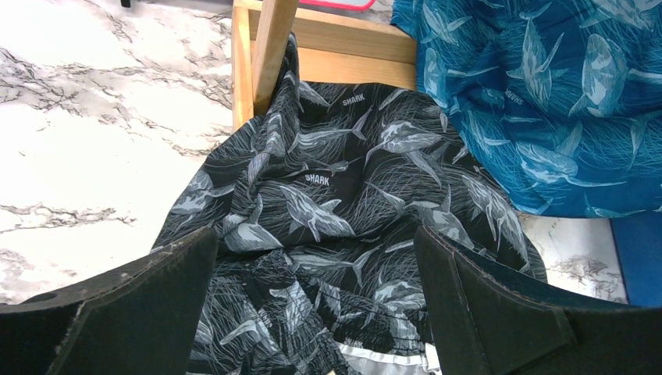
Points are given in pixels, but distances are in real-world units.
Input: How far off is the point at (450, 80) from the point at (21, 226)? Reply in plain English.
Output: Straight-line distance, the point at (21, 226) to the point at (450, 80): 19.5 inches.
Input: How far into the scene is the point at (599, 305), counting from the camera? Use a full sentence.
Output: The camera is separated from the point at (599, 305) by 2.4 inches.
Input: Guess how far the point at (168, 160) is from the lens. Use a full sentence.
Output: Along the camera's viewing axis, the point at (168, 160) is 13.3 inches out.
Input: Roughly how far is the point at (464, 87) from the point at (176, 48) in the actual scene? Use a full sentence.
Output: The estimated distance from the point at (176, 48) to the point at (464, 87) is 14.3 inches.
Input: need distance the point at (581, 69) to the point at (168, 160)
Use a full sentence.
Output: A straight line from the point at (581, 69) to the point at (168, 160) would be 16.7 inches long.
